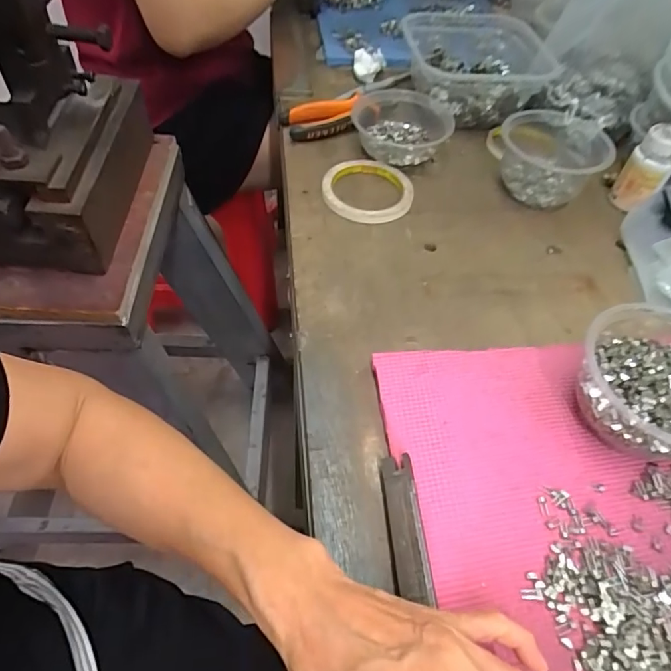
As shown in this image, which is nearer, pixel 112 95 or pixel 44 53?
pixel 44 53

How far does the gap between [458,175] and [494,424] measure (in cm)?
32.5

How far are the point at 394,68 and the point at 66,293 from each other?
52.5cm

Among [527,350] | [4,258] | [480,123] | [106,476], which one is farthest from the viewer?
[480,123]

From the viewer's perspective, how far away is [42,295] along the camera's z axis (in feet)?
1.567

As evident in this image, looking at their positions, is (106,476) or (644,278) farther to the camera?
(644,278)

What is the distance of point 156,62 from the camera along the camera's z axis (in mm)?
802

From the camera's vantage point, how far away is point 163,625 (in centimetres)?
42.9

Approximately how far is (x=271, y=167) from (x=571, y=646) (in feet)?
2.648

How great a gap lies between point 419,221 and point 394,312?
5.18 inches

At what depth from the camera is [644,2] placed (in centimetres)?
55.3

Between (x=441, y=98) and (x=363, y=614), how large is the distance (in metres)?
0.567

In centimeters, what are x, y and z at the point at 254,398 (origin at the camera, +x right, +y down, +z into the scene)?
(-16.1, 12.6, 99.2)

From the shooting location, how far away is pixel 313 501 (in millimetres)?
342

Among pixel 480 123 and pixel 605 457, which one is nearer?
pixel 605 457

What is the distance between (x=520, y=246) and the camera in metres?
0.510

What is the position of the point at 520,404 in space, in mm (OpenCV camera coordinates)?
(143, 53, 385)

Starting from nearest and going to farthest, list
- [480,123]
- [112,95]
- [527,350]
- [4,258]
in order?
1. [527,350]
2. [4,258]
3. [112,95]
4. [480,123]

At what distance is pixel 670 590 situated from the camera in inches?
12.07

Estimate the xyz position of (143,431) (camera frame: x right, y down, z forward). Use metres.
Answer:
(-0.122, 0.061, 0.317)

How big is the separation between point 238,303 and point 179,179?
0.260 meters

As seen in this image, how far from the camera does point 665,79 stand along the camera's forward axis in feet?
1.746

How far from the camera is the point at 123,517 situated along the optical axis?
0.307 m
